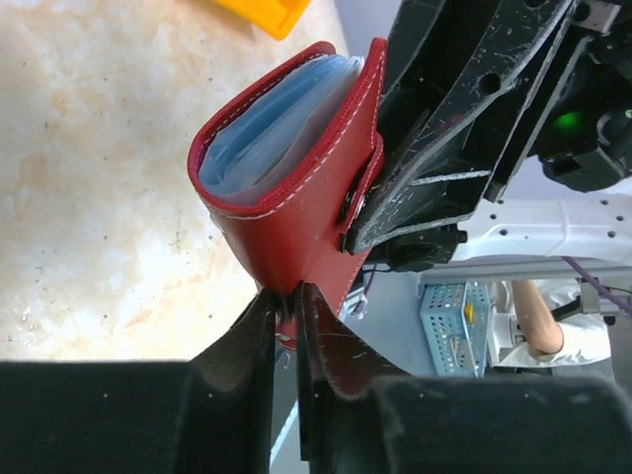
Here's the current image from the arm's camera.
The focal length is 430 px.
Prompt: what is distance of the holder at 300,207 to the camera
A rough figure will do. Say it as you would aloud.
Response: eleven centimetres

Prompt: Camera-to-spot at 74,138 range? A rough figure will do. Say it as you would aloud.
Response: twenty-five centimetres

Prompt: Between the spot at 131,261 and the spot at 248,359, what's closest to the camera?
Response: the spot at 248,359

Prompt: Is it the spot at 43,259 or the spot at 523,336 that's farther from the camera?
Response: the spot at 523,336

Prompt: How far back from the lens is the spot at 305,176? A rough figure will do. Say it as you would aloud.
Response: eleven centimetres

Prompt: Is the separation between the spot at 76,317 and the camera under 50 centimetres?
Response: yep

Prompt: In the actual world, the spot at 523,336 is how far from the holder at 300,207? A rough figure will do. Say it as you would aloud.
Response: one hundred forty-seven centimetres

